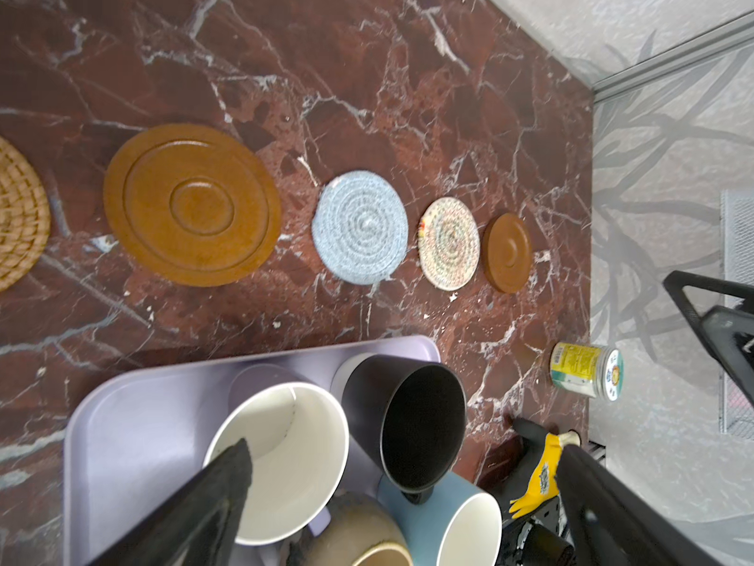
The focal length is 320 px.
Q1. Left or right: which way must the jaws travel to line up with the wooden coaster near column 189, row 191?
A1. Left, I think.

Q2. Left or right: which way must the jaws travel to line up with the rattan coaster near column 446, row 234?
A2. Right, I think.

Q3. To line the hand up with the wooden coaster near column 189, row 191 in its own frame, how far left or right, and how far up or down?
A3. Go 6.0 inches to the left and 1.5 inches up.

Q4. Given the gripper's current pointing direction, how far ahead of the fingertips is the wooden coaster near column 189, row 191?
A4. Something like 6.8 inches.

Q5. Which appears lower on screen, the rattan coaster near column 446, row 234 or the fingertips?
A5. The fingertips are lower in the image.

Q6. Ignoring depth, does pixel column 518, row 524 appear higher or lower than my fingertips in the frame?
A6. Pixel column 518, row 524 is lower in the frame.

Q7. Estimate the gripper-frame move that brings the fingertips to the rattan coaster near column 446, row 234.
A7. Measured from the fingertips in the gripper's frame, the rattan coaster near column 446, row 234 lies 2.3 inches to the right, 1.5 inches down and 12.3 inches forward.

